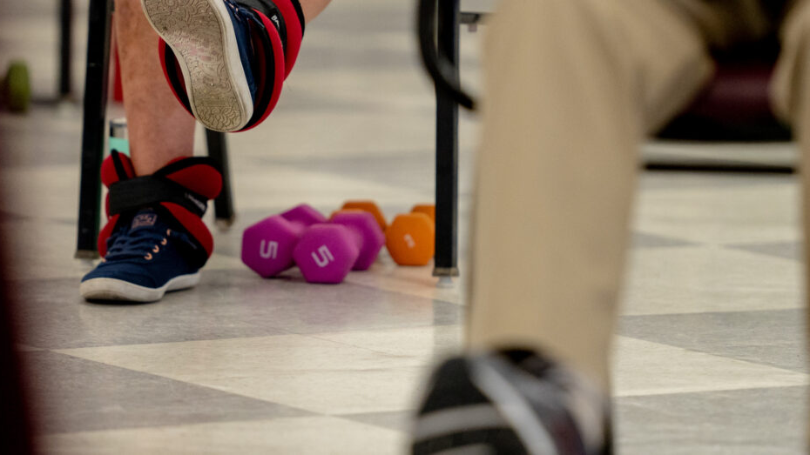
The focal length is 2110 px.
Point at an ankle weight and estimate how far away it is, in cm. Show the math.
Position in the image: (161, 192)
Opposite edges: (107, 192), (218, 194)
Size in pixels = √((218 − 107)² + (194 − 192)²) = 111 px
Physical size ≈ 14.1 cm
Depth = focal length × physical size ÷ size in pixels = 2110 × 14.1 ÷ 111 = 268.0 cm
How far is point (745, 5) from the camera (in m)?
1.858
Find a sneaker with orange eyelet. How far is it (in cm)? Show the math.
Position in the image: (145, 260)
Opposite edges: (79, 291), (192, 238)
Size in pixels = √((192 − 79)² + (291 − 238)²) = 125 px
Physical size ≈ 15.7 cm
Depth = focal length × physical size ÷ size in pixels = 2110 × 15.7 ÷ 125 = 265.0 cm
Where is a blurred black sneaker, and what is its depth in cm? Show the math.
Position in the image: (511, 409)
Opposite edges: (422, 405), (608, 412)
Size in pixels = √((608 − 422)² + (412 − 405)²) = 186 px
Physical size ≈ 15.0 cm
Depth = focal length × physical size ÷ size in pixels = 2110 × 15.0 ÷ 186 = 170.2 cm
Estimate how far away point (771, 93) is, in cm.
184.0
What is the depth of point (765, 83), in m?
1.845
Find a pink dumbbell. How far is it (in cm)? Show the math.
Position in the image: (338, 246)
Opposite edges: (299, 267), (378, 226)
Size in pixels = √((378 − 299)² + (267 − 226)²) = 89 px
Physical size ≈ 11.8 cm
Depth = focal length × physical size ÷ size in pixels = 2110 × 11.8 ÷ 89 = 279.8 cm
